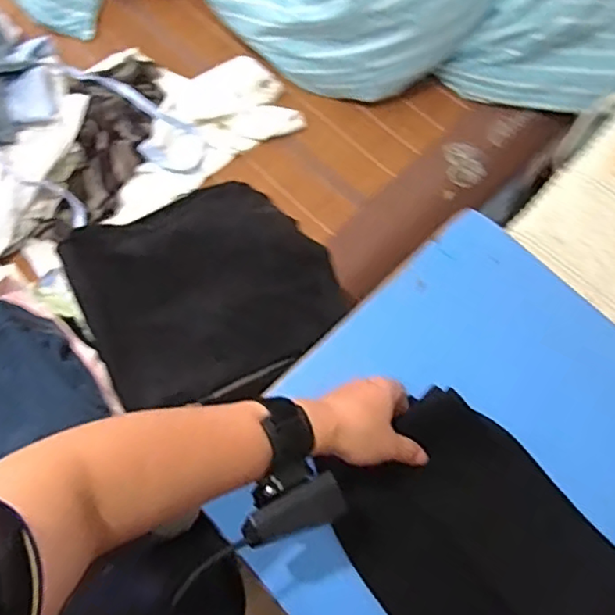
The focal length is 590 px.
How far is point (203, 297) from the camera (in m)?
0.69
